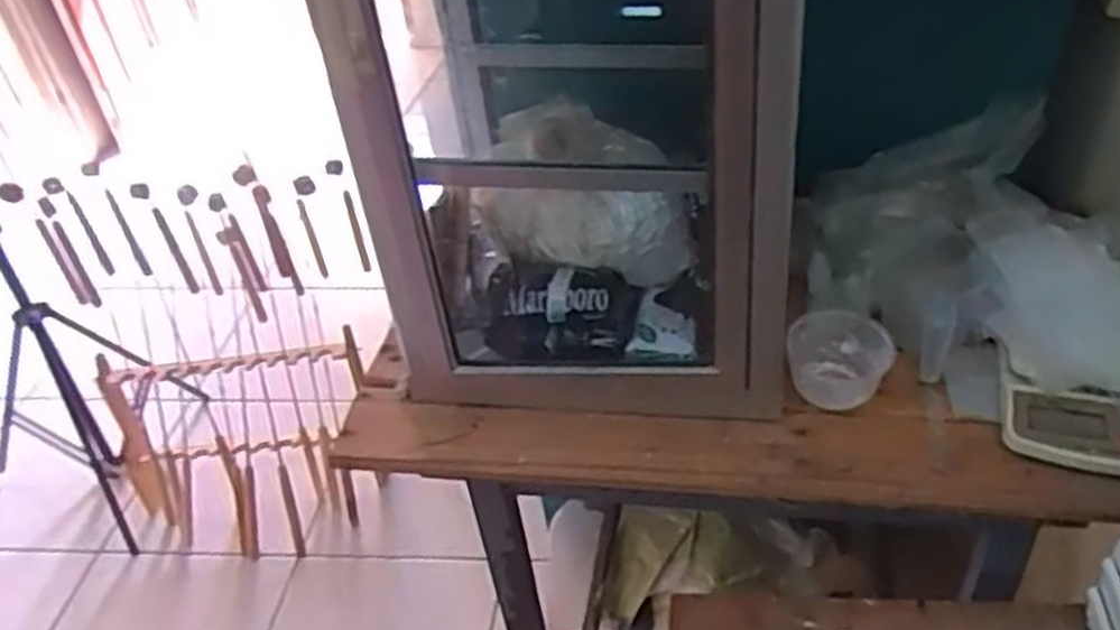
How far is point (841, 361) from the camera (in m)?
0.820
